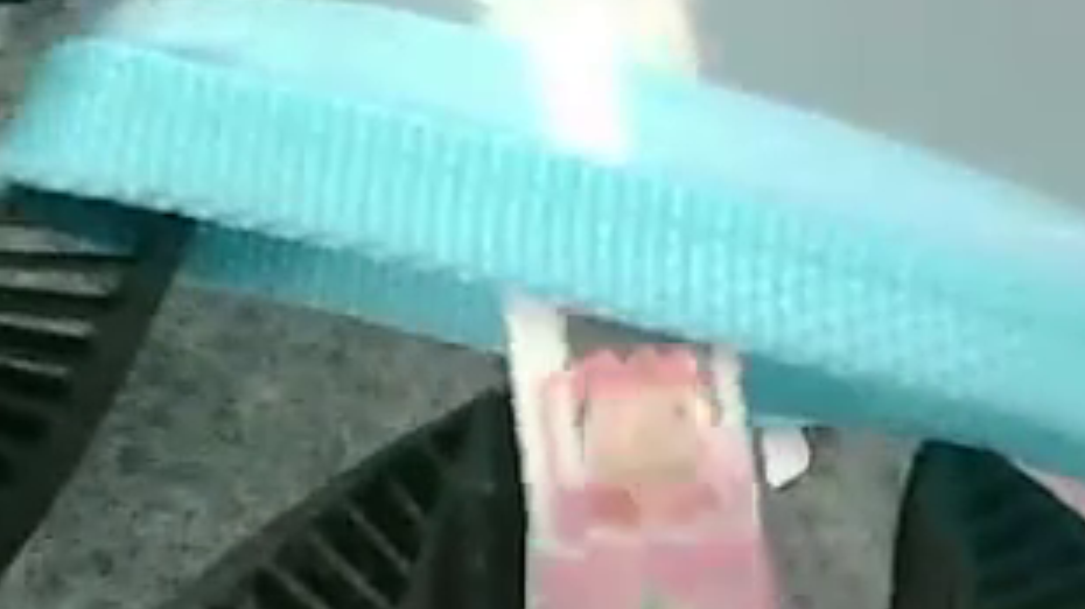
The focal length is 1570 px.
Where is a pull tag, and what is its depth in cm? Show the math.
Pixel: (652, 561)
Opposite edges: (530, 570), (762, 534)
Apparent span = sqrt((762 - 530)^2 + (570 - 534)^2) = 235 px
Real span: about 1.6 cm
Depth = focal length * real span / apparent span = 1570 * 1.6 / 235 = 10.7 cm
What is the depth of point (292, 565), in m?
0.104
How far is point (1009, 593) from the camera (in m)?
0.106
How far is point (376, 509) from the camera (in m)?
0.112
